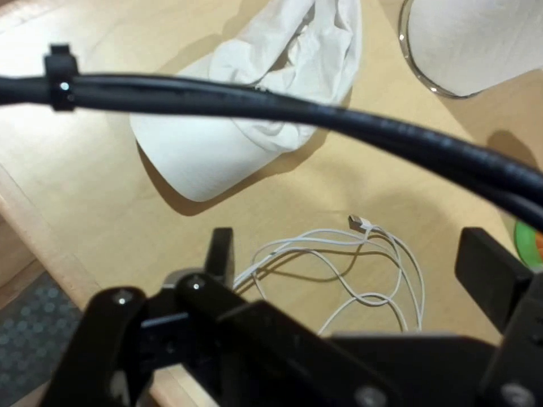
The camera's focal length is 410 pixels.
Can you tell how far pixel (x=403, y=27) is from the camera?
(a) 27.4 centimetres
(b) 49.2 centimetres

b

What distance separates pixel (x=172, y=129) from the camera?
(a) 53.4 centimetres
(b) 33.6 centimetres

b

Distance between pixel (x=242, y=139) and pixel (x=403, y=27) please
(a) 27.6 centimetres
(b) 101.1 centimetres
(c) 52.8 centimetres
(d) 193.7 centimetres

a

